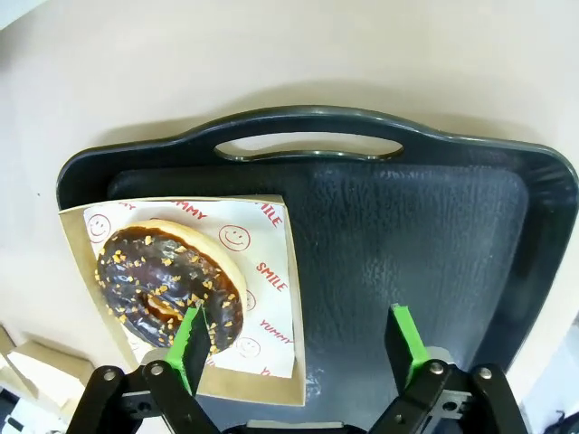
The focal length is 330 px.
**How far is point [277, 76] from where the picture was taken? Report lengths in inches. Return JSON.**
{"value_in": 6}

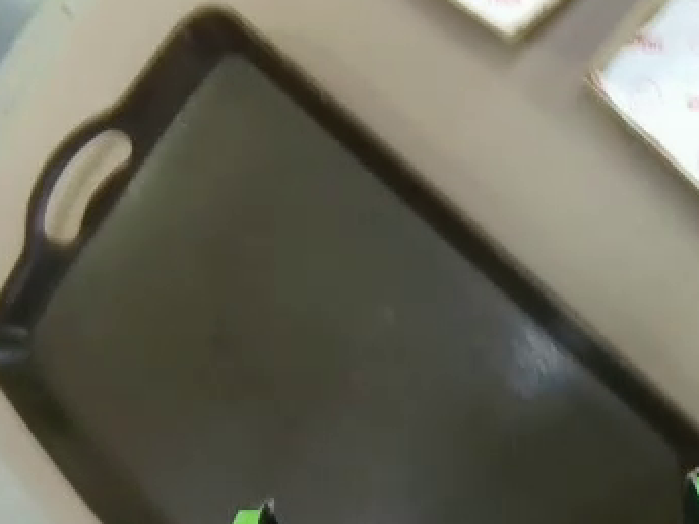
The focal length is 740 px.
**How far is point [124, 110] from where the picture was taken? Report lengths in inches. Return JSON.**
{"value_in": 17}

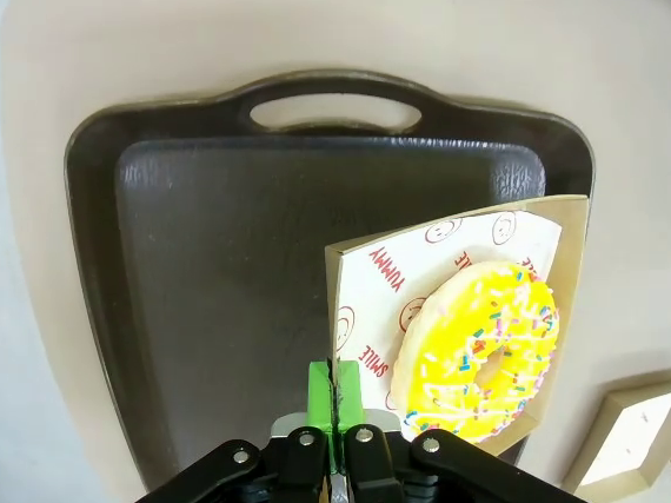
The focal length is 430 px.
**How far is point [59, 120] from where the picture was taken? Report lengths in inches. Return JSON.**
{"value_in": 8}

